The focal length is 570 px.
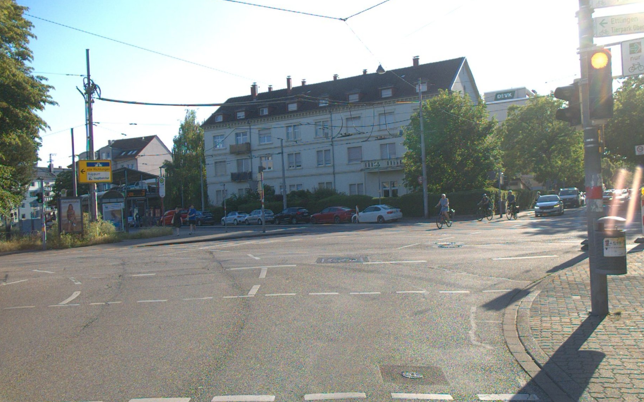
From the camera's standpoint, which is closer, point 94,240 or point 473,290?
point 473,290

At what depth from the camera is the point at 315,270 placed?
12.1 m

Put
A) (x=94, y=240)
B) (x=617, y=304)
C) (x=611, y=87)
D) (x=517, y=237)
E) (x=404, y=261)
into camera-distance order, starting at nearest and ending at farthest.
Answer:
(x=611, y=87) < (x=617, y=304) < (x=404, y=261) < (x=517, y=237) < (x=94, y=240)

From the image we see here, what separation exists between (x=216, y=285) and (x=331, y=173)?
61.9 m

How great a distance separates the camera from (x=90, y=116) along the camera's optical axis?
32.6 meters

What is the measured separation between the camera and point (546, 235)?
62.8 ft

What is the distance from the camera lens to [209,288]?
10.3 m

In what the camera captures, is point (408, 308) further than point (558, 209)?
No

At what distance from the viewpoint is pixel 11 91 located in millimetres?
30797

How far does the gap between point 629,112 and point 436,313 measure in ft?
147

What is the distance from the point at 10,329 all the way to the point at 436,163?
43.2 m

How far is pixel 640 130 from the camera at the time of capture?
4118 cm

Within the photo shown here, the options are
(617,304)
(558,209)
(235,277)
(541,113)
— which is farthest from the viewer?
(541,113)

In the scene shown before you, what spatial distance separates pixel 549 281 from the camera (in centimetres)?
951

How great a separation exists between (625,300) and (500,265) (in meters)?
4.45

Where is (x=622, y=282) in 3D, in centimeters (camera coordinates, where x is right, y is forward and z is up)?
(472, 890, -121)

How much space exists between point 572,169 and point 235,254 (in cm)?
7137

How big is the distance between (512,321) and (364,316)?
187cm

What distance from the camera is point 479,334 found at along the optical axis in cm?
652

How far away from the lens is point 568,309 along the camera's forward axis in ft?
24.4

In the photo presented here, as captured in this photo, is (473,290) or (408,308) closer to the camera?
(408,308)

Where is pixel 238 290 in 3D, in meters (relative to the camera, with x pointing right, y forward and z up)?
(-1.44, 9.88, -1.48)

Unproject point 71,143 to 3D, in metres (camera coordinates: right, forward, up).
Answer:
(-19.36, 44.44, 4.23)
